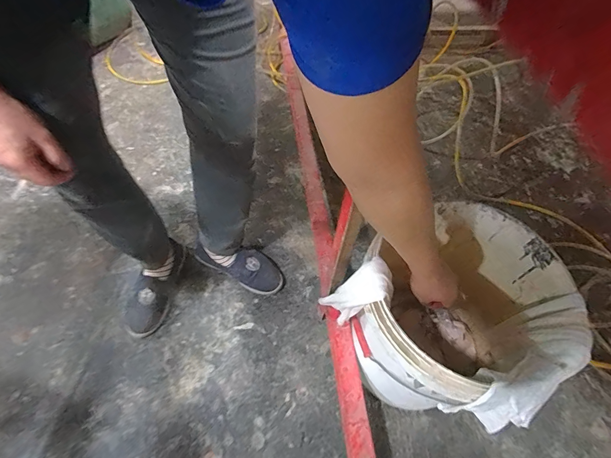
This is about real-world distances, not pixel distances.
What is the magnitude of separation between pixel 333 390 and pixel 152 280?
1.599 feet

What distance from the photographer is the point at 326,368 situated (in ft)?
2.548

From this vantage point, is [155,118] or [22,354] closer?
[22,354]

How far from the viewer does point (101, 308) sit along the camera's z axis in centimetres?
81.9

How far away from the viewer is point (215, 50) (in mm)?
472

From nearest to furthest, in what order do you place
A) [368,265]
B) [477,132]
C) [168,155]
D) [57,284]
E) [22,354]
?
[368,265]
[22,354]
[57,284]
[168,155]
[477,132]

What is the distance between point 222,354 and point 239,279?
176mm

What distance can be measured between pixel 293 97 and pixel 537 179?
86.7 cm

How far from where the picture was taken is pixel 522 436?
0.726 m

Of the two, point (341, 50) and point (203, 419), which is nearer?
point (341, 50)

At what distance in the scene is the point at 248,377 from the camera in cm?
75.5

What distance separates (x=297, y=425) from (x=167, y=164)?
83.0cm

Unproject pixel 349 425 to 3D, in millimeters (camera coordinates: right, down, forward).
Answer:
(81, 361, 635)

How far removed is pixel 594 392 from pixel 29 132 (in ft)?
3.788

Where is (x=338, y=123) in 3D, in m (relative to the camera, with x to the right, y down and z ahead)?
(0.025, -0.079, 0.259)

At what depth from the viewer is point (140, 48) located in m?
1.402

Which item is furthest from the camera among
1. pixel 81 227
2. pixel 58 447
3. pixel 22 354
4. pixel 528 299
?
pixel 81 227

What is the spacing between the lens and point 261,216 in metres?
1.010

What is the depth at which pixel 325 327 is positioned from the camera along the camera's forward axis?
83.0 cm

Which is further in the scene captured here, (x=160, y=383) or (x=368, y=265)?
(x=160, y=383)

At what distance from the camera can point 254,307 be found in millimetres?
846

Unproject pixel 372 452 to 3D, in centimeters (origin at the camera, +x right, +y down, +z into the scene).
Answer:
(11.9, 39.8, 61.5)

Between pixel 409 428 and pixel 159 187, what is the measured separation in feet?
2.998
